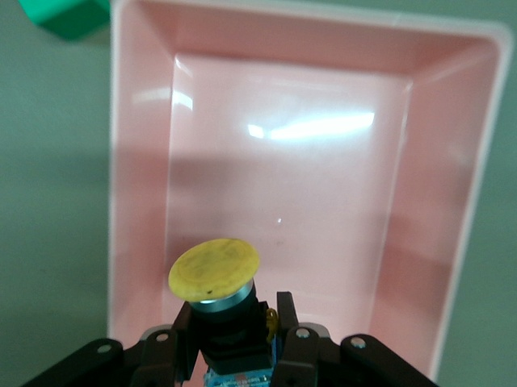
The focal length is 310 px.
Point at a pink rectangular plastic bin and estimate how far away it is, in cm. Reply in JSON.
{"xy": [318, 133], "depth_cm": 29.5}
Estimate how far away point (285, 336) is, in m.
0.121
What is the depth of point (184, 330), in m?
0.123
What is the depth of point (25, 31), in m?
0.277
